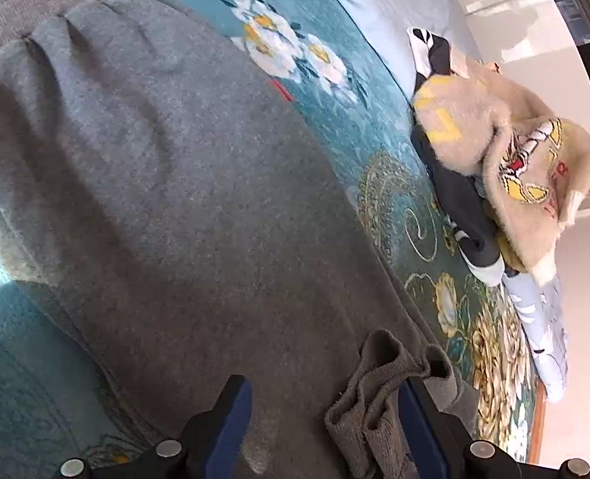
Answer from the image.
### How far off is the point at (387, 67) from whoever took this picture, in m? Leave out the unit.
0.469

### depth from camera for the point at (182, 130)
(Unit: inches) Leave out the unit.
6.6

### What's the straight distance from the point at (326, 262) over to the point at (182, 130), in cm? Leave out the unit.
12.7

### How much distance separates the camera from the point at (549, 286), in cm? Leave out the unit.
79.4

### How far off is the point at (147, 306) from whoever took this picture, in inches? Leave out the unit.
5.5

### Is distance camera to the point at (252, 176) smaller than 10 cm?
no

